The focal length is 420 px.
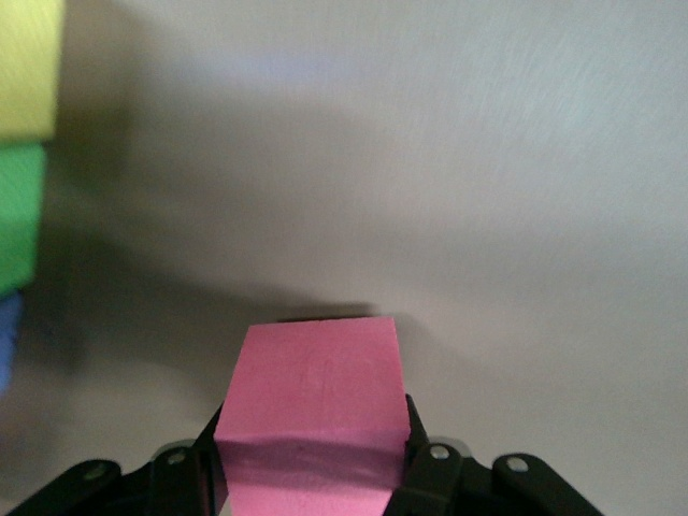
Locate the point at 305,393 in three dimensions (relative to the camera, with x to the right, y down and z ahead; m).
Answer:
(-0.013, 0.042, 0.129)

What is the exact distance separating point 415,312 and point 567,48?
11.8cm

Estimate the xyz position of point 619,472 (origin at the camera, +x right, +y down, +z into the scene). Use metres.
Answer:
(0.147, 0.115, 0.222)

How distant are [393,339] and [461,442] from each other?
3.88 inches

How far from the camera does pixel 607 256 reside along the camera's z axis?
178 mm

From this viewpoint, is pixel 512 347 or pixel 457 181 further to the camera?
pixel 512 347

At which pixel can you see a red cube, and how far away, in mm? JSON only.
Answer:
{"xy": [312, 418], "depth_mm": 120}

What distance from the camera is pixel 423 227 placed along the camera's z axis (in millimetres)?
174

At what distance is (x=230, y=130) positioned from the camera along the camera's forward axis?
6.34 inches

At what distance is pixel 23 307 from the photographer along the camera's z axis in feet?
0.622

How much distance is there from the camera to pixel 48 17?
0.472 ft

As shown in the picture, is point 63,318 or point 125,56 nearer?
point 125,56

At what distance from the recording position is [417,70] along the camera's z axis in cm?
15.3

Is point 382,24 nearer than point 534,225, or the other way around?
point 382,24

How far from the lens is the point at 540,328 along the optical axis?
19.1 cm

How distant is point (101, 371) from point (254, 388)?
4.48 inches

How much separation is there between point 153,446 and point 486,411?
174 millimetres

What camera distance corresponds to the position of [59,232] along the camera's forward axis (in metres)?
0.176
